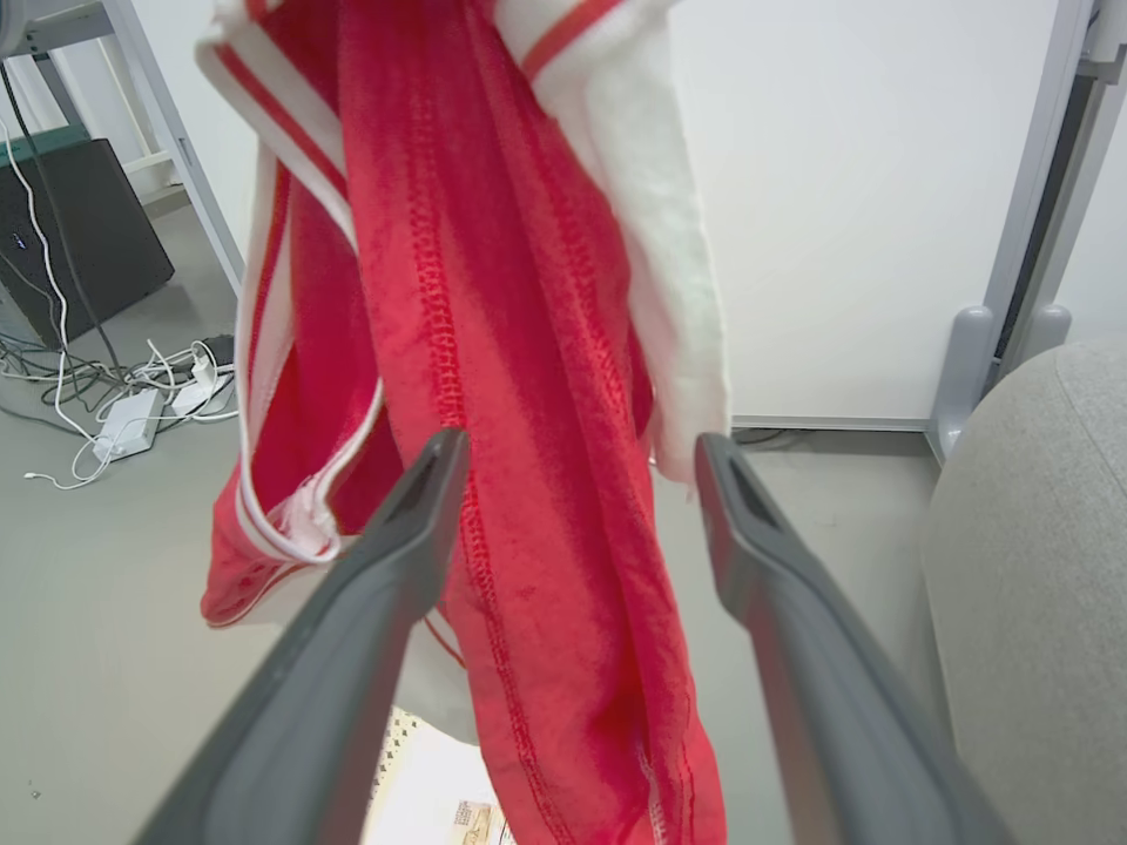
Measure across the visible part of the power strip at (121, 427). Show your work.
Physical size ~ 12.3 cm
Edge pixels: (96, 436), (159, 415)
Size in the image = sqrt((159 - 96)**2 + (436 - 415)**2) = 66 px
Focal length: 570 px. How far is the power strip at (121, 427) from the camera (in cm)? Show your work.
Depth = focal length * physical size / size in the image = 570 * 12.3 / 66 = 106.2 cm
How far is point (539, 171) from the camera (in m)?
0.11
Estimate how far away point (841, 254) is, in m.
0.64
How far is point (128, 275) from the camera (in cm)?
180.0
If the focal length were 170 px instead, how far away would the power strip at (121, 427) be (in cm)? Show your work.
Depth = focal length * physical size / size in the image = 170 * 12.3 / 66 = 31.7 cm
